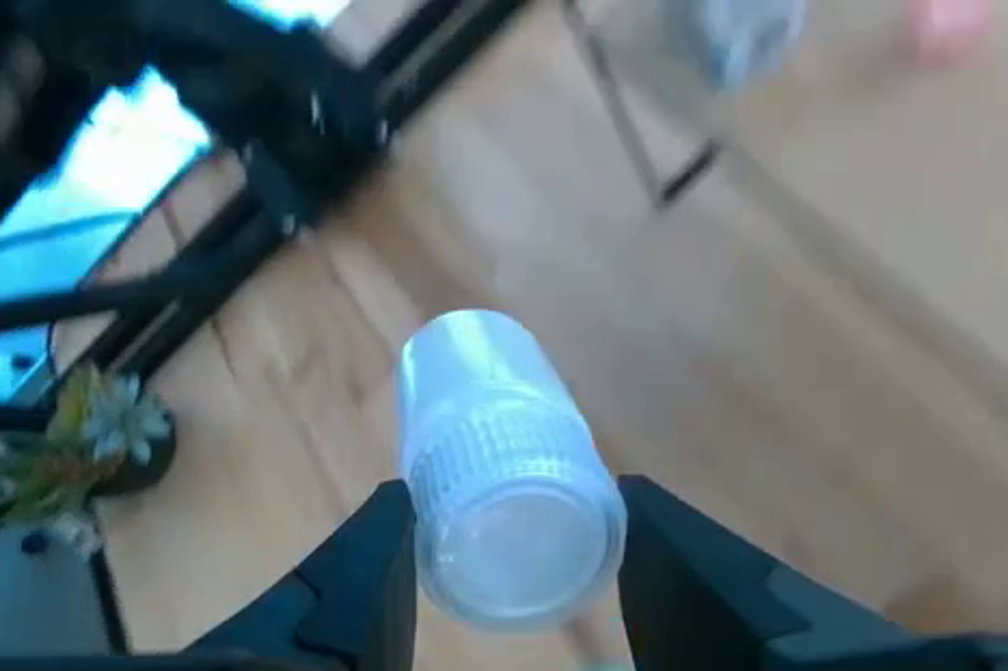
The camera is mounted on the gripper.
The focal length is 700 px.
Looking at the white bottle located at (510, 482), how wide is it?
28 mm.

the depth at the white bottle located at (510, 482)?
96 mm.

